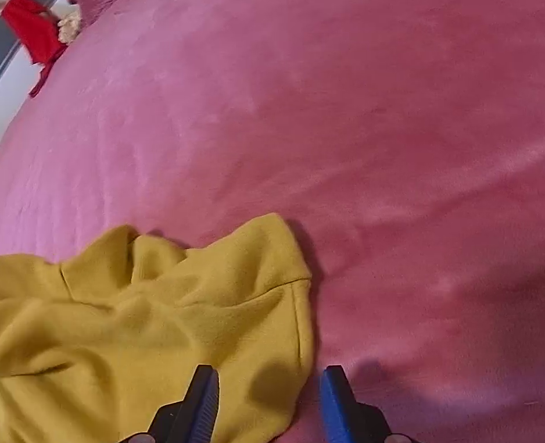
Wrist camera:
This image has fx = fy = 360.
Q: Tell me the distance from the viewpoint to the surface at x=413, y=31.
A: 191 mm.
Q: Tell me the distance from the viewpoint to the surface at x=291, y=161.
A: 197 mm.
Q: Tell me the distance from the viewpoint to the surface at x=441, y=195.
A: 143 mm.
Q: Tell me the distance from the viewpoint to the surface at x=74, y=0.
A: 1144 mm.
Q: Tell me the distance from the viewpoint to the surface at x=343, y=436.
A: 77 mm.
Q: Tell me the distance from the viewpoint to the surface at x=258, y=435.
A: 138 mm.
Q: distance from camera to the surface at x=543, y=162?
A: 122 mm.
